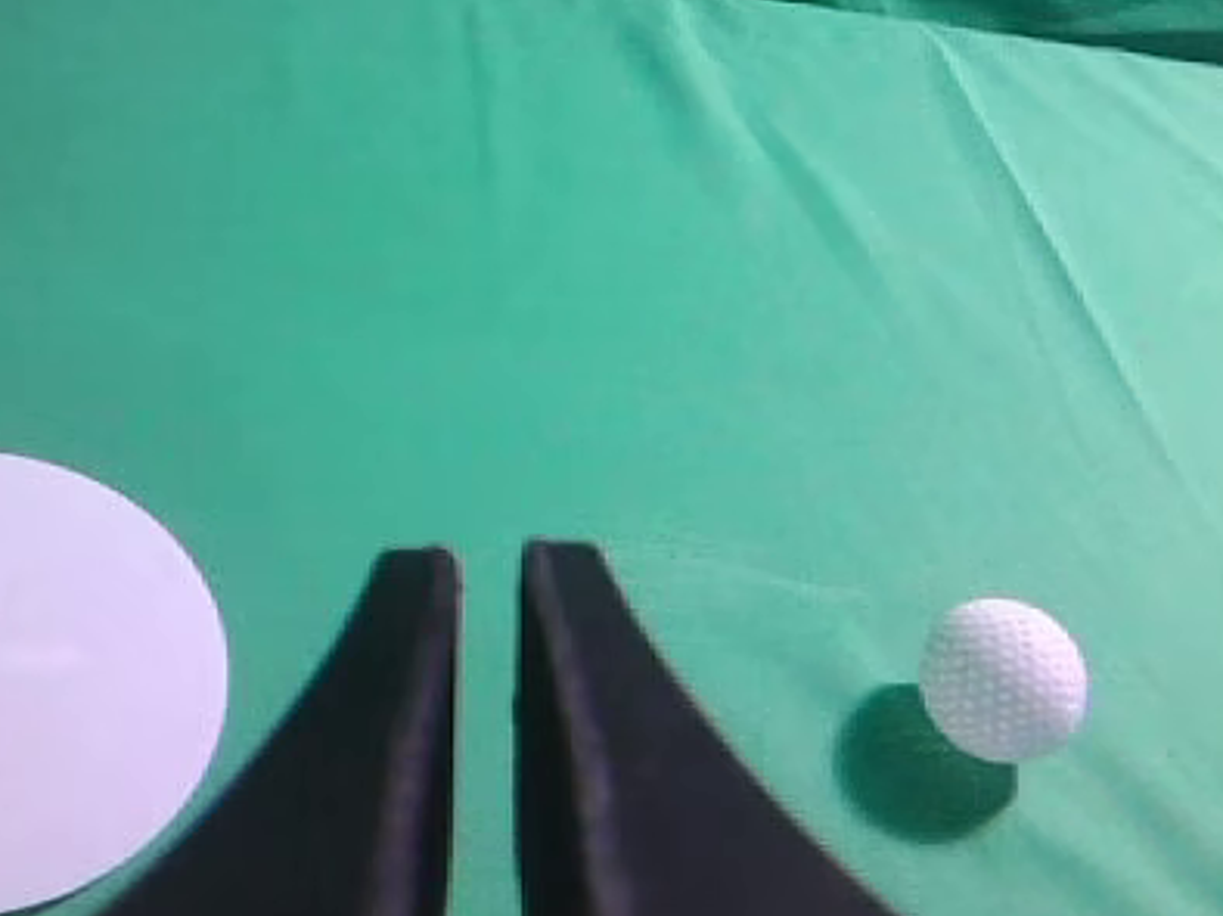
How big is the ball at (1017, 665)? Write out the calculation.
Physical size ≈ 4.0 cm
Edges: (947, 736), (1059, 624)
Apparent size = sqrt((1059 - 947)^2 + (736 - 624)^2) = 158 px
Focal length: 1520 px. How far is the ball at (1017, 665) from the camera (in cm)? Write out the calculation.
Depth = focal length * physical size / apparent size = 1520 * 4.0 / 158 = 38.5 cm
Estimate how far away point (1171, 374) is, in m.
0.55
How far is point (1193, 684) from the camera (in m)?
0.43
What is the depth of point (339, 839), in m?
0.08
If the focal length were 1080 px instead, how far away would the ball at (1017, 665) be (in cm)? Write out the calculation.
Depth = focal length * physical size / apparent size = 1080 * 4.0 / 158 = 27.3 cm
